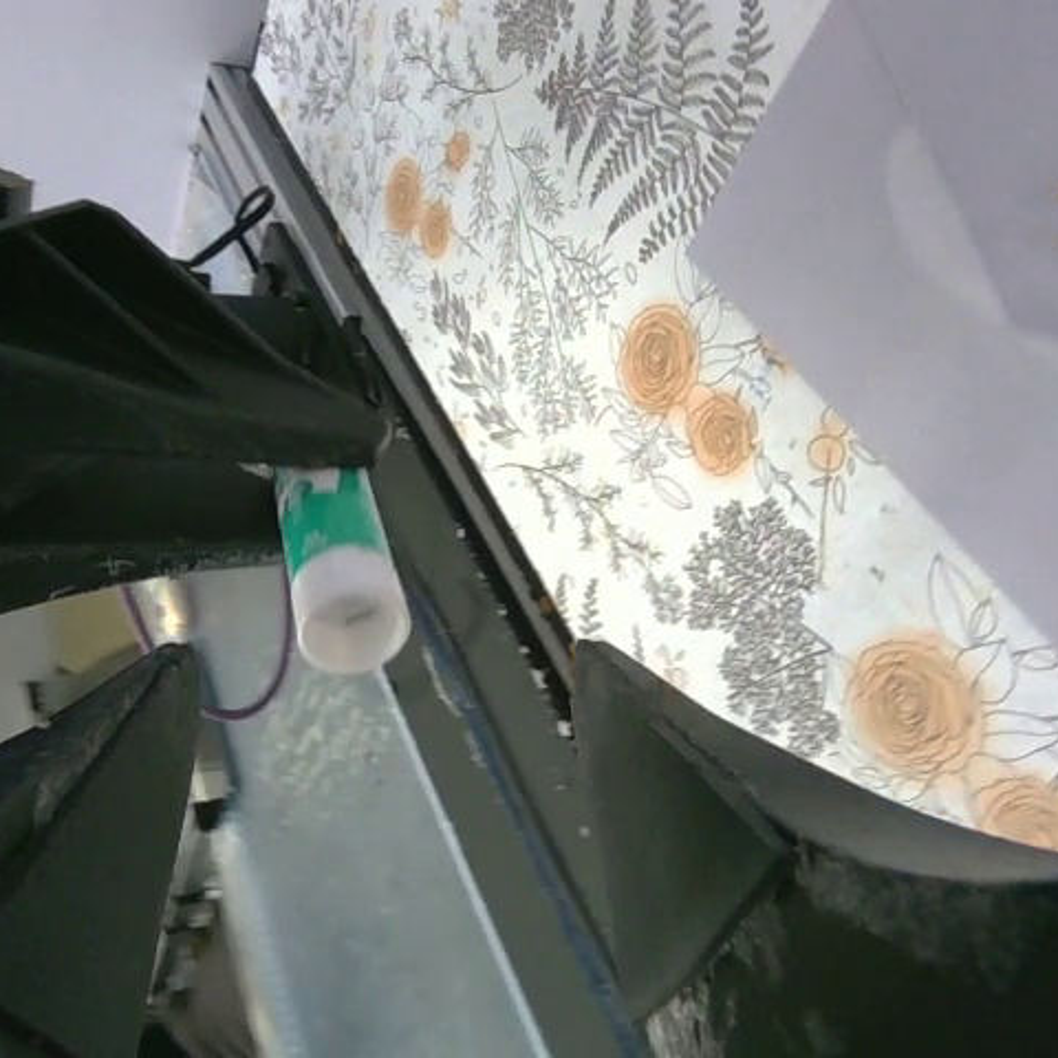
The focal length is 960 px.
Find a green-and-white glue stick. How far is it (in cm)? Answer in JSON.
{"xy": [344, 583], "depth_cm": 16.1}
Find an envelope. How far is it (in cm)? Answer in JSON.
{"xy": [1008, 236], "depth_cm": 23.4}
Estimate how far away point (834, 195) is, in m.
0.28
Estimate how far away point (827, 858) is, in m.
0.06
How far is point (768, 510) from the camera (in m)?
0.31
